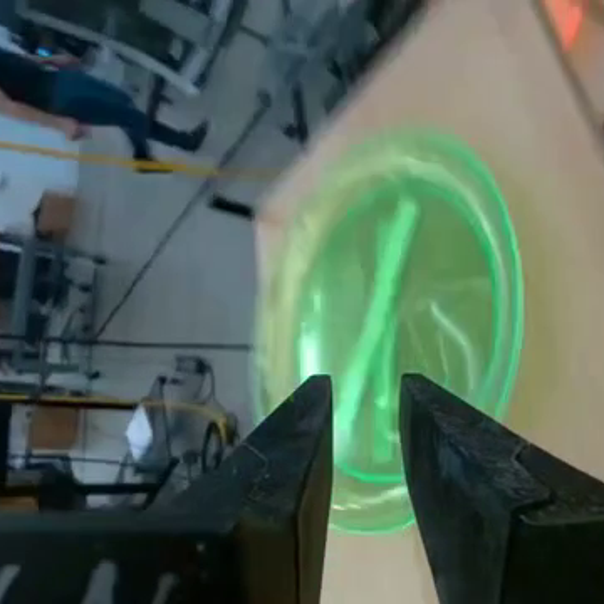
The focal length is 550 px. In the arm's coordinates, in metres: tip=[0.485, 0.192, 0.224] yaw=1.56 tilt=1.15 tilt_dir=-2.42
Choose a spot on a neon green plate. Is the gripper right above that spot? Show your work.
Neon green plate: pixel (396, 319)
Going straight down, the gripper lands at: (584, 433)
Error right in the picture ≈ -0.065 m
Error up in the picture ≈ 0.053 m
Picture right, in the arm's axes = (cos(yaw), sin(yaw)) = (cos(1.56), sin(1.56)) = (0.011, 1.000)
Picture up, in the arm's axes = (-sin(yaw), cos(yaw)) = (-1.000, 0.011)
Move = error right * picture right + error up * picture up = -0.065 * (0.011, 1.000) + 0.053 * (-1.000, 0.011) = (-0.054, -0.064) m
Target = tip + move = (0.485, 0.192) + (-0.054, -0.064) = (0.431, 0.128) m
Distance to move = sqrt((-0.054)^2 + (-0.064)^2) = 0.084 m
Lined up (within 0.02 m)? 0.084 >= 0.02, so no
